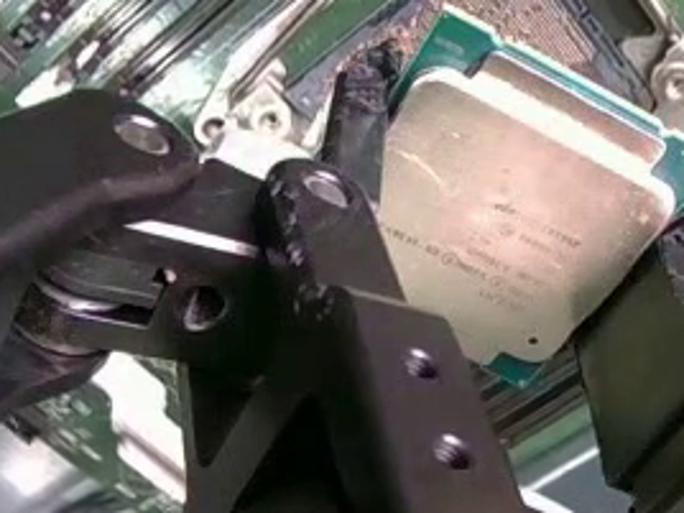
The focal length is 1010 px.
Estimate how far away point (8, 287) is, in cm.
8.8
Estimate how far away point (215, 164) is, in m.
0.120
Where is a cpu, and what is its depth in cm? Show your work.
Pixel: (516, 205)
Edge pixels: (385, 129), (624, 272)
Apparent size = sqrt((624 - 385)**2 + (272 - 129)**2) = 279 px
Real size ~ 4.1 cm
Distance = focal length * real size / apparent size = 1010 * 4.1 / 279 = 14.8 cm
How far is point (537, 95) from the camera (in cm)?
14.2
